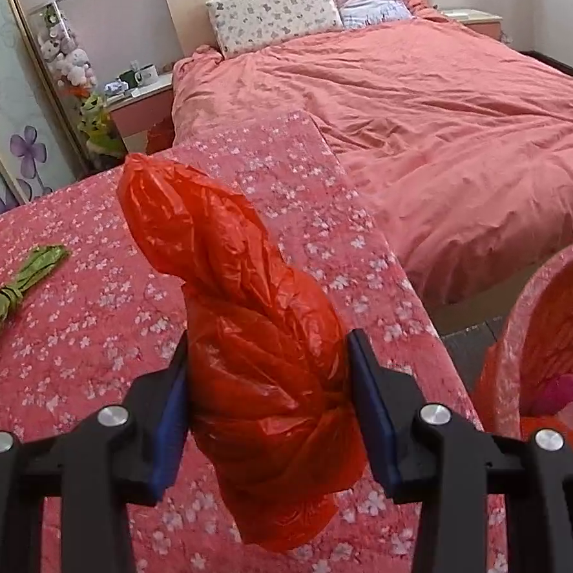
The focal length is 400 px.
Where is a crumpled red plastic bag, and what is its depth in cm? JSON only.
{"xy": [252, 340], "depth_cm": 10.1}
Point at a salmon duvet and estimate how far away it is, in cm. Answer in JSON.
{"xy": [471, 126], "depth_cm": 87.3}
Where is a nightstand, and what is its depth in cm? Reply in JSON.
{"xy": [142, 107], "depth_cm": 195.6}
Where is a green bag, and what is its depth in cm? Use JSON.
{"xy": [0, 314], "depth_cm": 29.8}
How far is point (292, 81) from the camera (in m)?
1.42
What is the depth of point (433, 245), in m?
0.62
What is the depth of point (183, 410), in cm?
9.5
